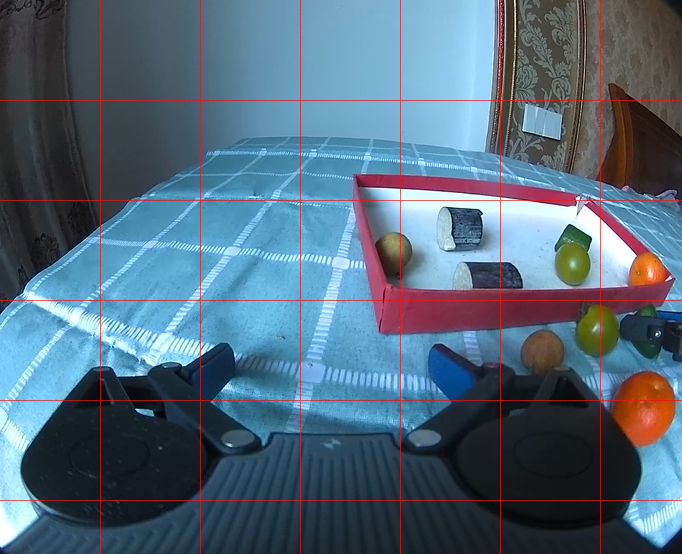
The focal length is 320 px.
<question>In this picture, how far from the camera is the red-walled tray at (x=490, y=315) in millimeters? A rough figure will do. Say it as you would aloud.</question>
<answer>one hundred sixty-four millimetres</answer>
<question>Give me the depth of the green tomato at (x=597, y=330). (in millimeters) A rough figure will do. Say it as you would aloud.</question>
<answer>one hundred thirty-nine millimetres</answer>
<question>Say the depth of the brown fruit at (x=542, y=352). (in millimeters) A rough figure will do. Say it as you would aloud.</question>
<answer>one hundred thirty-seven millimetres</answer>
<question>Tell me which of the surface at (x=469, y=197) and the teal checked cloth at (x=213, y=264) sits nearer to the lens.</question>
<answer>the teal checked cloth at (x=213, y=264)</answer>
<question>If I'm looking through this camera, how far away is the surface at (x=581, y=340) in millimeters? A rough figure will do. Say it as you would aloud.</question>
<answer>one hundred forty-nine millimetres</answer>
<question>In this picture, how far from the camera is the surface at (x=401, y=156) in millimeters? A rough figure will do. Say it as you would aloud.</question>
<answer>four hundred eighty-four millimetres</answer>
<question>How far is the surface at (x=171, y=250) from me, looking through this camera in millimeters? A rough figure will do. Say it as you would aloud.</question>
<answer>two hundred forty-four millimetres</answer>
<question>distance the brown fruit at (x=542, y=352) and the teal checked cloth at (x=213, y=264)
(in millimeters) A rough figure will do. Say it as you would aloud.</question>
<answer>two hundred twenty-six millimetres</answer>
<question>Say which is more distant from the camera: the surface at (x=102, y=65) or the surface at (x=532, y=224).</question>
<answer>the surface at (x=102, y=65)</answer>
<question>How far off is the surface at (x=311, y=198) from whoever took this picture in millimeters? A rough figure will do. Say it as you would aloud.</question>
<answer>three hundred thirty-three millimetres</answer>
